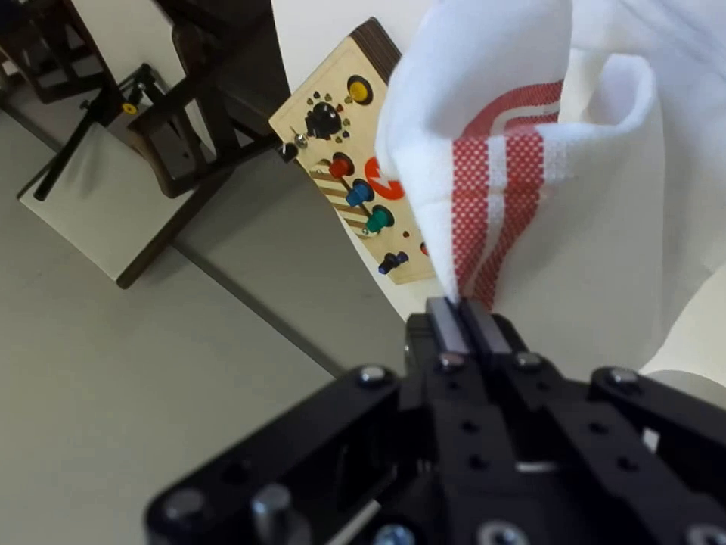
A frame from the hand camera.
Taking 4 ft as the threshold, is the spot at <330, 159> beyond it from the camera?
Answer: no
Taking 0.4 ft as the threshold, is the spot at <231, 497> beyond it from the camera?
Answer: no
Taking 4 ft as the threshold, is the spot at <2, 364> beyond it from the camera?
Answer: yes
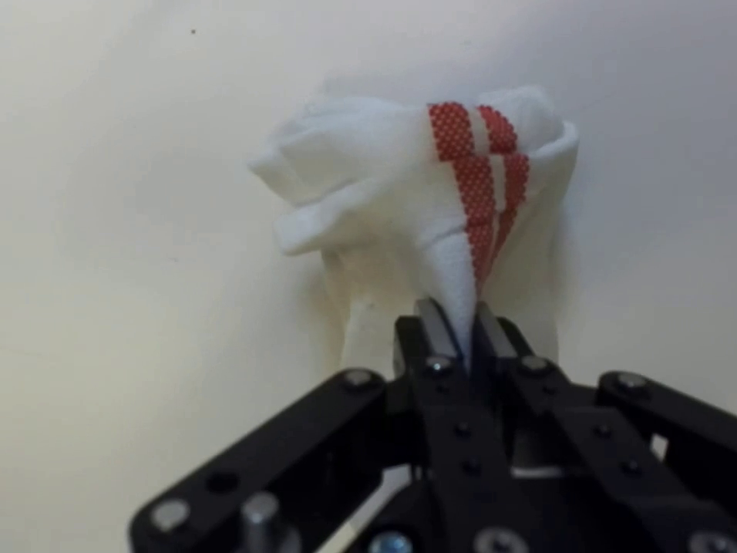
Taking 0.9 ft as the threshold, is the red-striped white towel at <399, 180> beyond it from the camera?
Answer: no
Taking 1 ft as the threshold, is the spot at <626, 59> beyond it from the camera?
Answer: no
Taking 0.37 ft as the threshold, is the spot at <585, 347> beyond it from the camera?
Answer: yes
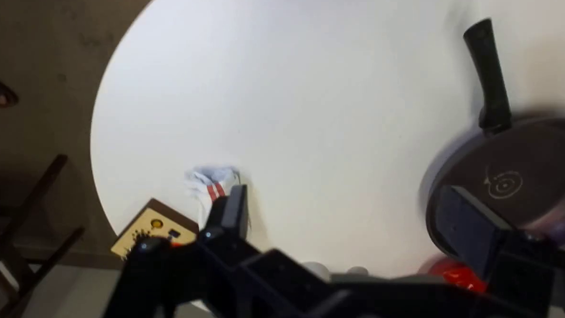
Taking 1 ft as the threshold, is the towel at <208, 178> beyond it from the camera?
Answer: yes
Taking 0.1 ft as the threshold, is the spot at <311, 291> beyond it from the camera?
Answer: yes
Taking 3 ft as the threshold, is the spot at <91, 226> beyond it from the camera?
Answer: yes
